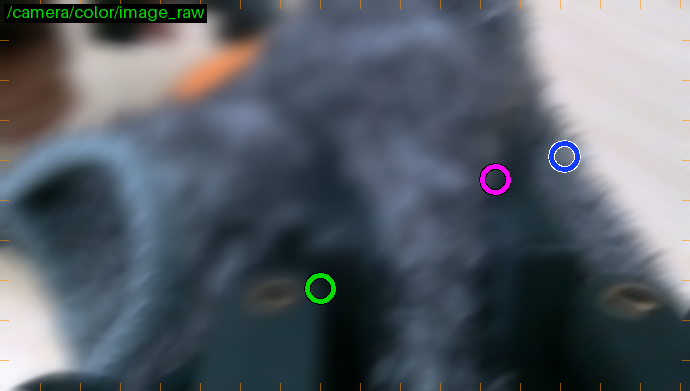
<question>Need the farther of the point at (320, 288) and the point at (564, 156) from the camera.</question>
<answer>point at (564, 156)</answer>
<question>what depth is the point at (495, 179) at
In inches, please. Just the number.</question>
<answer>3.5</answer>
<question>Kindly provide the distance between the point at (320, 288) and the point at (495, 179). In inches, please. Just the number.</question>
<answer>1.3</answer>
